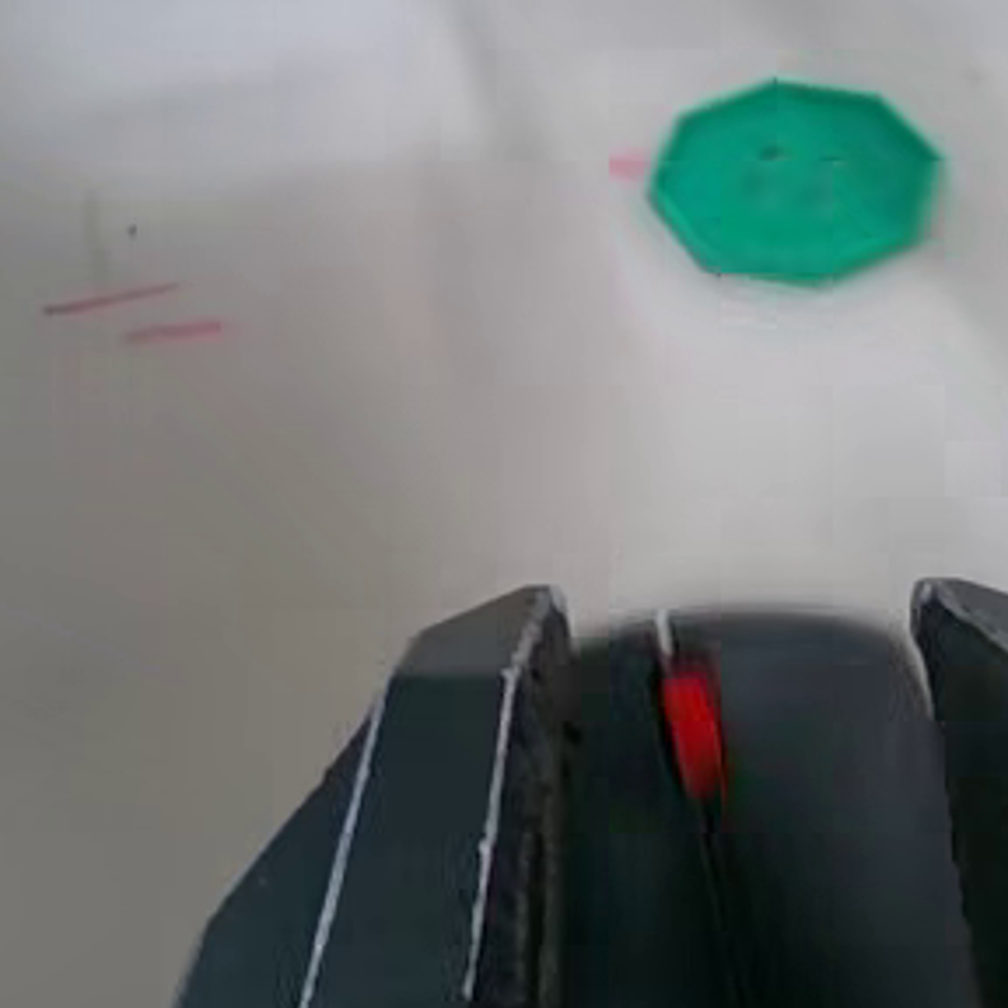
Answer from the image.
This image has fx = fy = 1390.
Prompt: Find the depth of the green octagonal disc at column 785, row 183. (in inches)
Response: I'd say 9.2 inches.

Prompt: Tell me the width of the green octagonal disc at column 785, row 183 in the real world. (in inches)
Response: About 1.8 inches.

